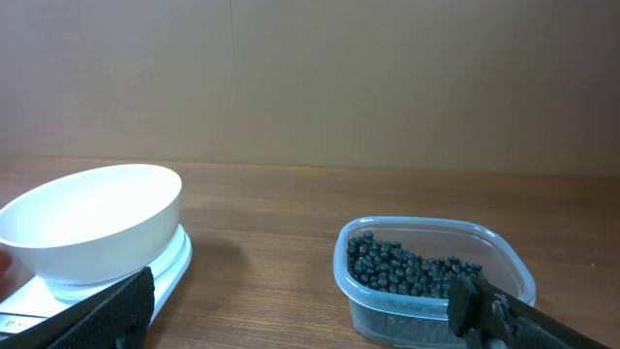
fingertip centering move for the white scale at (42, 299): Left: 10.2 inches / down: 6.5 inches.
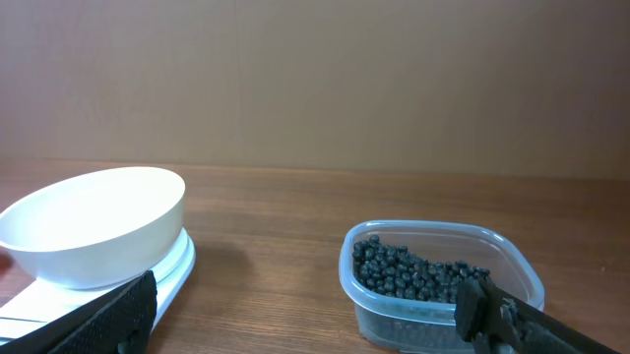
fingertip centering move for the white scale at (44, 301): Left: 10.2 inches / down: 6.6 inches.
